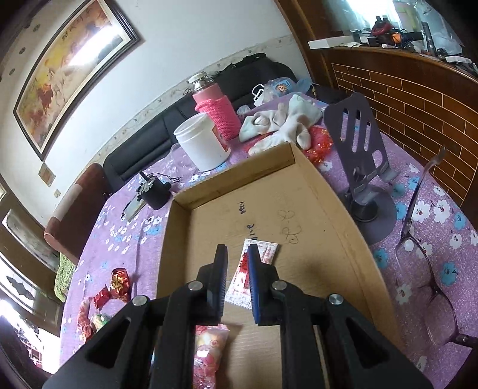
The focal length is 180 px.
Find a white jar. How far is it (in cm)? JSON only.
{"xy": [198, 135], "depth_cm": 33.3}
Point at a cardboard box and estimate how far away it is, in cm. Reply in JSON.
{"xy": [292, 208], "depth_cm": 21.5}
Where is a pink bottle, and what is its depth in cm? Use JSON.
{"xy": [208, 95], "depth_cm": 37.2}
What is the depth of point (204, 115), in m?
0.333
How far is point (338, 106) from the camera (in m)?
0.111
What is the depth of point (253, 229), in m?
0.221
